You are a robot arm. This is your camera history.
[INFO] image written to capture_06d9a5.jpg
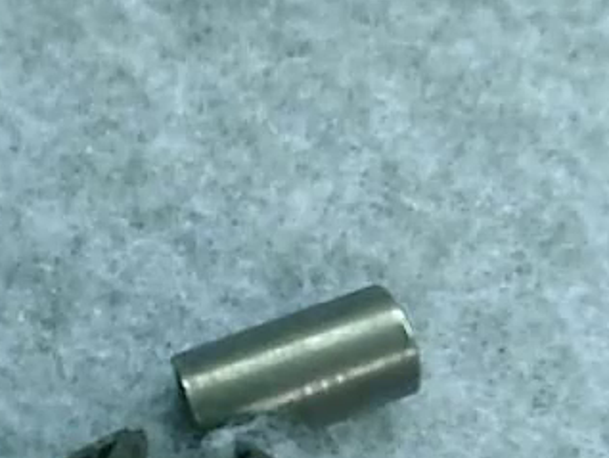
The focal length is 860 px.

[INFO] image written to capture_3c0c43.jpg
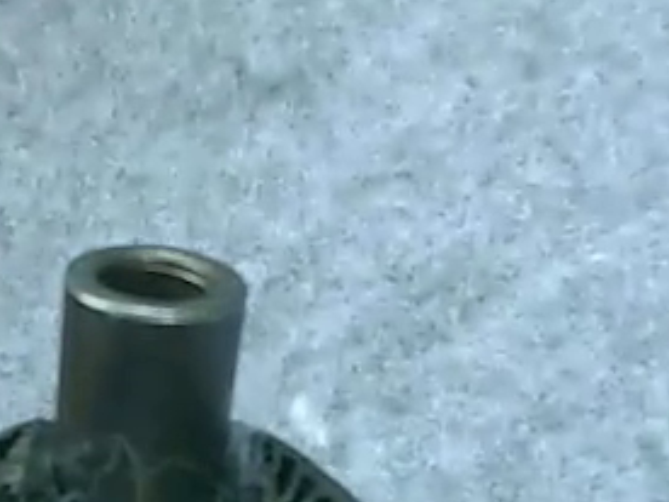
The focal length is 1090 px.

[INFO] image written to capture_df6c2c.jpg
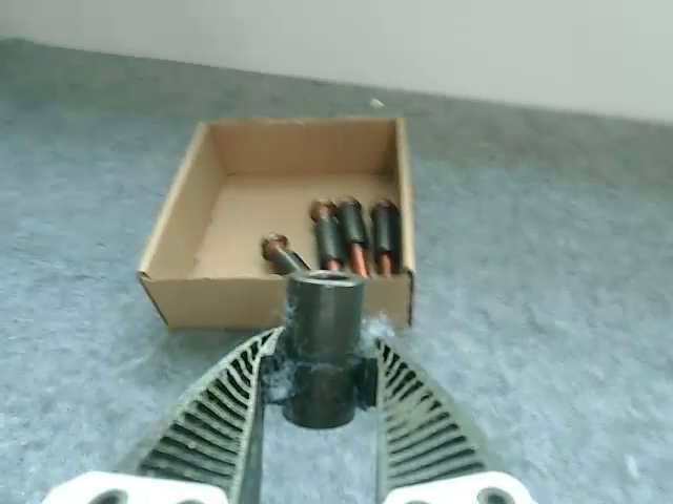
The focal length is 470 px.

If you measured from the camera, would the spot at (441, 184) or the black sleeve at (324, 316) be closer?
the black sleeve at (324, 316)

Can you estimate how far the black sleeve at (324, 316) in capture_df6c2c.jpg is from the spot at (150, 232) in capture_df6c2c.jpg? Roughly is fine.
29 centimeters

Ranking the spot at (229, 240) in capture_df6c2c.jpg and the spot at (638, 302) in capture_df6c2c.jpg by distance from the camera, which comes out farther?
the spot at (229, 240) in capture_df6c2c.jpg

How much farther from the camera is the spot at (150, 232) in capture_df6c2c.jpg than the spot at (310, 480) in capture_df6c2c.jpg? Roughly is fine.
13 centimeters

